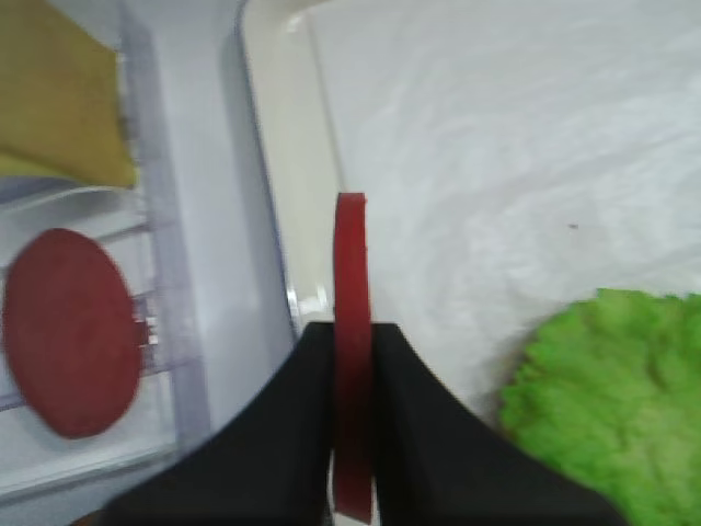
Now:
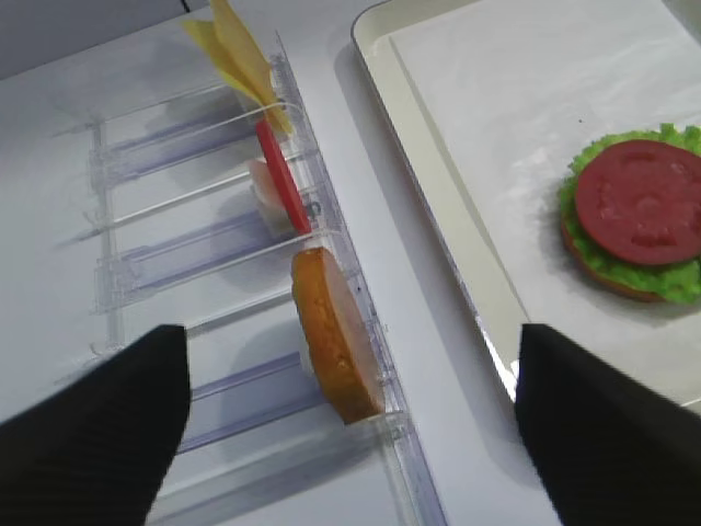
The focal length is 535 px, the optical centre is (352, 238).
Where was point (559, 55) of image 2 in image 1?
[561, 91]
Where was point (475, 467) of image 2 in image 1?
out of view
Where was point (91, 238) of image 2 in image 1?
out of view
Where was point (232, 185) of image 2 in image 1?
hidden
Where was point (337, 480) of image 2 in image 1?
out of view
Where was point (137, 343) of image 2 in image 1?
on the gripper
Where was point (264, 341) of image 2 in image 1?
out of view
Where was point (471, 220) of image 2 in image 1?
hidden
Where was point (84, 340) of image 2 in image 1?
out of view
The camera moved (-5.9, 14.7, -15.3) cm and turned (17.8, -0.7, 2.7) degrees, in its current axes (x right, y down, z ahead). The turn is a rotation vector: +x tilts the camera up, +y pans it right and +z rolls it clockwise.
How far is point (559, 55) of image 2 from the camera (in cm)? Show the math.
Same point in image 1: (561, 91)
Lens distortion: small
Corrected for the turn = (561, 91) rotated by (-17.8, 0.7, -2.7) degrees = (557, 251)
Shift in y = 251 - 55 = 196 px
Pixels from centre = 251 - 238 = 13 px
Depth = (focal length * move down - pixels from centre * move ahead) / shift = (535 * 14.7 - 13 * (-15.3)) / 196 = (7864.5 - (-198.9)) / 196 = 8063.4 / 196 = 41.1 cm
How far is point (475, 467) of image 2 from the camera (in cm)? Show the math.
Same point in image 1: out of view, so can't triangulate
Depth by eye ~ 29.6 cm
